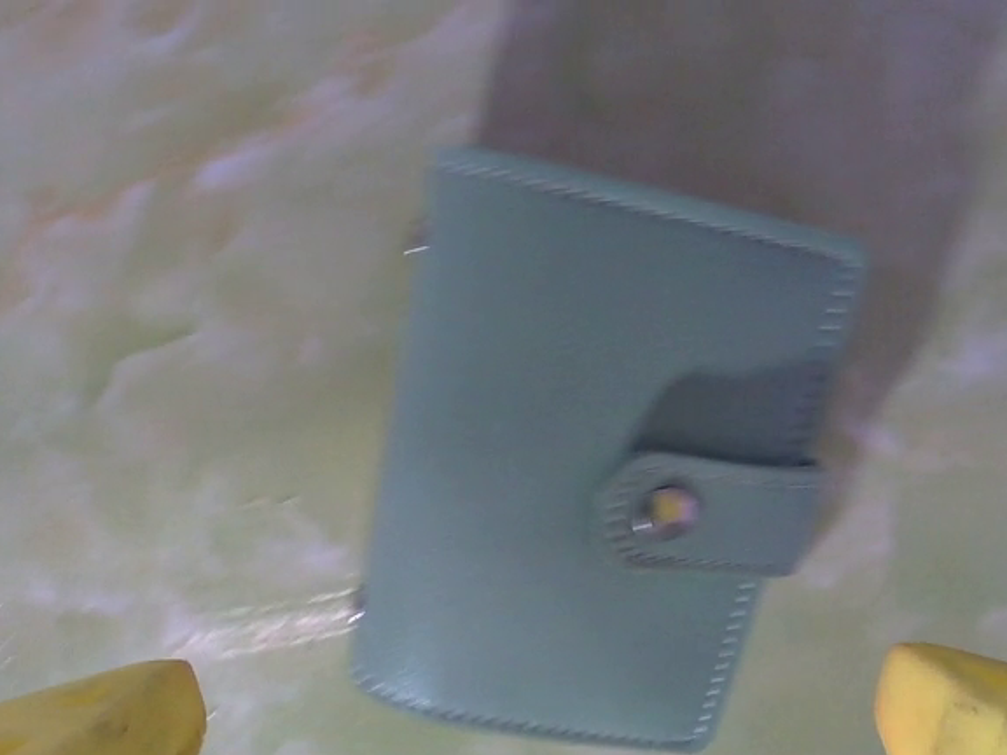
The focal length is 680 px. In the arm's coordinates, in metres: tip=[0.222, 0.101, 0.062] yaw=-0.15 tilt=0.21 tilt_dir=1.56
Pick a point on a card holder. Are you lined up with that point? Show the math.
Card holder: pixel (602, 455)
Spot straight below the gripper: (541, 577)
Gap right in the picture: about 0.012 m
Gap up in the picture: about 0.023 m
Picture right, in the arm's axes = (cos(yaw), sin(yaw)) = (cos(-0.15), sin(-0.15)) = (0.989, -0.149)
Picture up, in the arm's axes = (-sin(yaw), cos(yaw)) = (0.149, 0.989)
Move = gap right * picture right + gap up * picture up = 0.012 * (0.989, -0.149) + 0.023 * (0.149, 0.989) = (0.015, 0.021) m
Goal = tip + move = (0.222, 0.101) + (0.015, 0.021) = (0.237, 0.122) m
Distance to move = sqrt(0.015^2 + 0.021^2) = 0.026 m
Lined up (within 0.02 m)? 0.026 >= 0.02, so no
